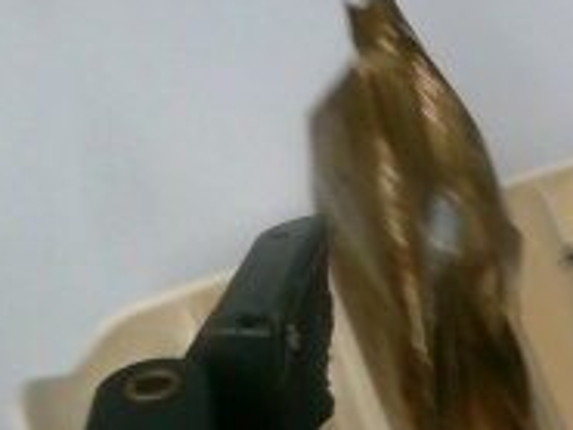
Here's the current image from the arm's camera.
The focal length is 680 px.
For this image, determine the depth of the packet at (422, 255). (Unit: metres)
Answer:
0.083 metres
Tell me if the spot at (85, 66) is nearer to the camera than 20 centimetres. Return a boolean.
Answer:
False
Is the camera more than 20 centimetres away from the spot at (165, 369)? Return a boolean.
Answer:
False
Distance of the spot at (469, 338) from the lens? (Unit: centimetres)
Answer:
8.3 centimetres
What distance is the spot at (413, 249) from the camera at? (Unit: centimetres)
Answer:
8.3 centimetres
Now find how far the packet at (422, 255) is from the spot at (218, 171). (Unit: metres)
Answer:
0.219 metres
